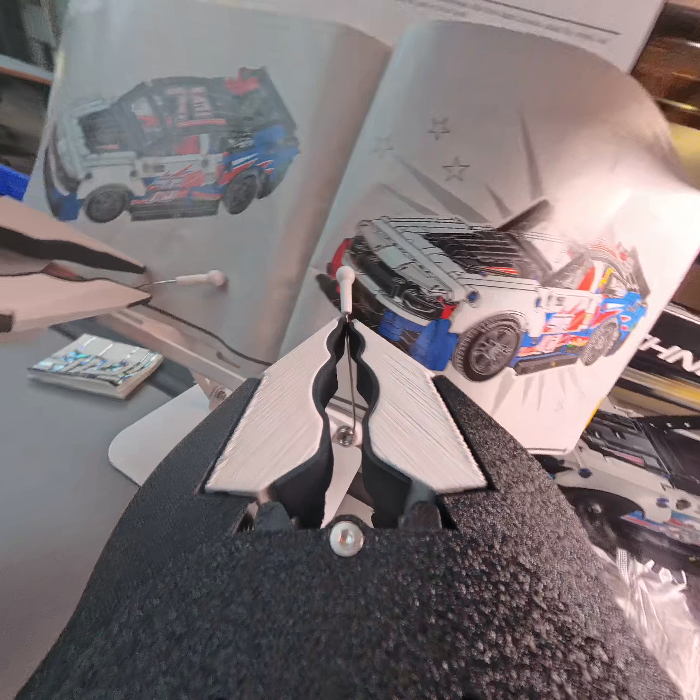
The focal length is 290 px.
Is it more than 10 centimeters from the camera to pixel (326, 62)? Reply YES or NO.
YES
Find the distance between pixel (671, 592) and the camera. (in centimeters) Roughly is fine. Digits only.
25
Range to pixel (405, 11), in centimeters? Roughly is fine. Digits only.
16
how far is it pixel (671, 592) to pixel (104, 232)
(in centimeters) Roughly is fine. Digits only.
53
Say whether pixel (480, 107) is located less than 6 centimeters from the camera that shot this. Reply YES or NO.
NO
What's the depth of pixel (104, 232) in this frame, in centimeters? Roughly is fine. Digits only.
20
